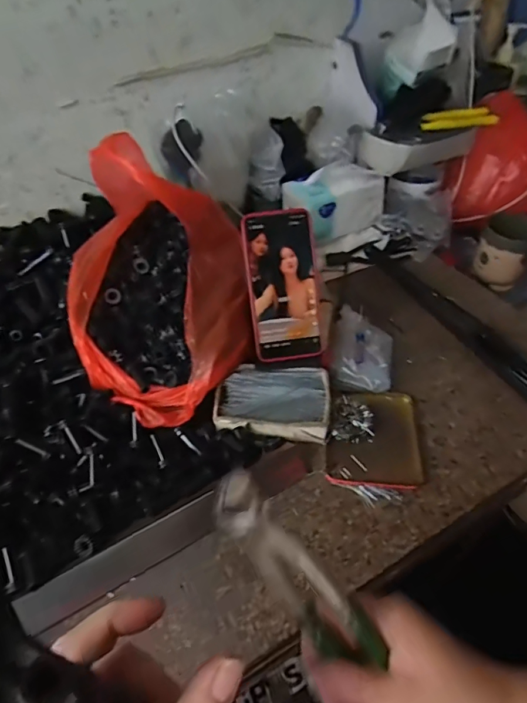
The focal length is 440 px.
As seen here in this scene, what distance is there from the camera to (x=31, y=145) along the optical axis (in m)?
0.63

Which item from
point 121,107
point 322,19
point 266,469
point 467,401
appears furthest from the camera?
point 322,19

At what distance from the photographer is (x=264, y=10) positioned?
0.69m

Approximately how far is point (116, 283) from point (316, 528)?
34.8 cm

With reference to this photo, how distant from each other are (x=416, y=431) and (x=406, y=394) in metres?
0.05

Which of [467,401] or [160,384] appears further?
[467,401]

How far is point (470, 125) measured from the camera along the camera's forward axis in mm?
744

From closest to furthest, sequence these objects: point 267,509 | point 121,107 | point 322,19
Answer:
point 267,509 → point 121,107 → point 322,19

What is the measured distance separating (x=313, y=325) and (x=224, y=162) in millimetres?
332

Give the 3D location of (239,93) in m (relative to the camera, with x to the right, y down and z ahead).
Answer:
(-0.040, -0.420, 0.719)

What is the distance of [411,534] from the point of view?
43.0 cm

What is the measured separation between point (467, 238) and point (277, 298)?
1.917 feet

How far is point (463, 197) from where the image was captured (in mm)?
827

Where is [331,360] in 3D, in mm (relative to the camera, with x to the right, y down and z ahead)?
(84, 11, 543)

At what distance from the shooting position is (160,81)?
66.4cm

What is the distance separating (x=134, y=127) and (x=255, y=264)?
37.3cm

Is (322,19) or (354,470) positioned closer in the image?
(354,470)

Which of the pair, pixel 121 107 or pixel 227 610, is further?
pixel 121 107

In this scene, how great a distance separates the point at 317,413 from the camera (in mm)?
499

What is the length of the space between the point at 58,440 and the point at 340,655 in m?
0.33

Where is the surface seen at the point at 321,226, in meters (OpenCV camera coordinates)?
(0.092, -0.197, 0.699)

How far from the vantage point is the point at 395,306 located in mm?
662

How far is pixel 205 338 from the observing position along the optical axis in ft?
1.56
